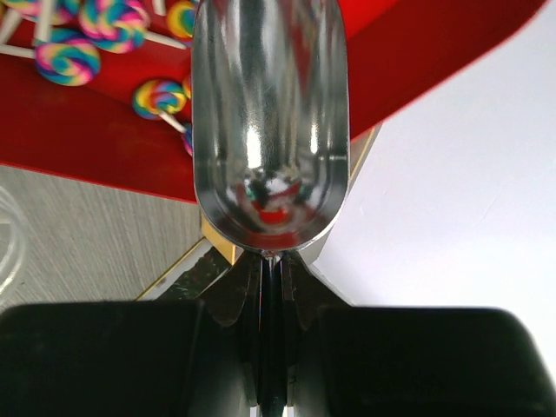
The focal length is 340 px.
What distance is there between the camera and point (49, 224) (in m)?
0.21

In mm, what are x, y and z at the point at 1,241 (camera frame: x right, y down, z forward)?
(-160, 19, 194)

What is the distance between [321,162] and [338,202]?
0.053 ft

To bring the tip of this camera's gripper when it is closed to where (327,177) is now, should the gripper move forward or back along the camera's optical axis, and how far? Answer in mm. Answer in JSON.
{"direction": "back", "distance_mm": 28}

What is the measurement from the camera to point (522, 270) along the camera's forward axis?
1.583ft

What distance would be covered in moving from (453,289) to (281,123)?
0.58 meters

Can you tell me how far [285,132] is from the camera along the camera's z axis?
117 mm

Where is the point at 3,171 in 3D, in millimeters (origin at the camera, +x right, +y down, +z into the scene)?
(-139, -19, 170)

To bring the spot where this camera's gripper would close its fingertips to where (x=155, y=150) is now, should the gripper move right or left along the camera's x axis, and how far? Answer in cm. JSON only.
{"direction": "left", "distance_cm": 7.0}

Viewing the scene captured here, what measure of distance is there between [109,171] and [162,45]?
7.4 cm

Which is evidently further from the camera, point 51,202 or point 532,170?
point 532,170

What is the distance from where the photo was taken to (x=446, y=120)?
1.522 ft

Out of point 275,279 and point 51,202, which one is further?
point 51,202

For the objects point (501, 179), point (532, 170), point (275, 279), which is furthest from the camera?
point (501, 179)

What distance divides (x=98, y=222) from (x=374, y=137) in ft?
1.43

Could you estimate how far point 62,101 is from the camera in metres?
0.16

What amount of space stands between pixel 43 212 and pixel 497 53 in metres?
0.47

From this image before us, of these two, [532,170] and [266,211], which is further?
[532,170]

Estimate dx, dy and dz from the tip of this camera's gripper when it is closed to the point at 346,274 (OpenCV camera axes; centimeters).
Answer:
(15.4, 13.3, 61.9)

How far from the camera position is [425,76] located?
6.62 inches

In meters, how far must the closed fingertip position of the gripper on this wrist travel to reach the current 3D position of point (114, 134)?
0.11

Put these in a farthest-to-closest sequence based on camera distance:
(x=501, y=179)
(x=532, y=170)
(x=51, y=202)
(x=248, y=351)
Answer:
(x=501, y=179) > (x=532, y=170) > (x=51, y=202) > (x=248, y=351)

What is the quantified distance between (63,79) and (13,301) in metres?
0.17

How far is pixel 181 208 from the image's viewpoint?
0.978 feet

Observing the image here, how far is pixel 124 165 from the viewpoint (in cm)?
18.1

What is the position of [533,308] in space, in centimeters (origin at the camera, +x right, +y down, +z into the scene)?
(37.5, 14.8, 49.6)

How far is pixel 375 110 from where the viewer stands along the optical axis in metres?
0.18
